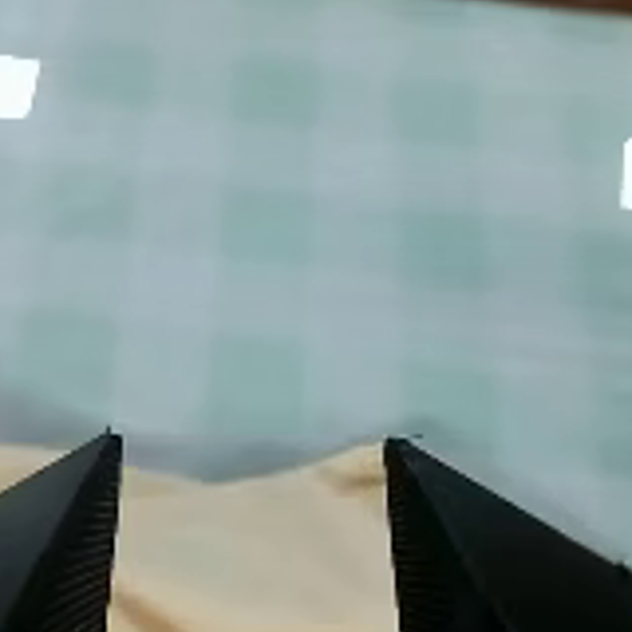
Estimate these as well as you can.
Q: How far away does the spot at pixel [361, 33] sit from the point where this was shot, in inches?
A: 18.5 inches.
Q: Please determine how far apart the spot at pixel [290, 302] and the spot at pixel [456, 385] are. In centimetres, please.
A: 7.7 centimetres.
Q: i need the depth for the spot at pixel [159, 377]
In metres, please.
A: 0.380 metres.
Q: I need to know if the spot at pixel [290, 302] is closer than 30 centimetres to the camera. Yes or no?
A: No.
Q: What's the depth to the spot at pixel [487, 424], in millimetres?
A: 388 millimetres.
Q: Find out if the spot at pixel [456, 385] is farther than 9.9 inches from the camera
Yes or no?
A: Yes.
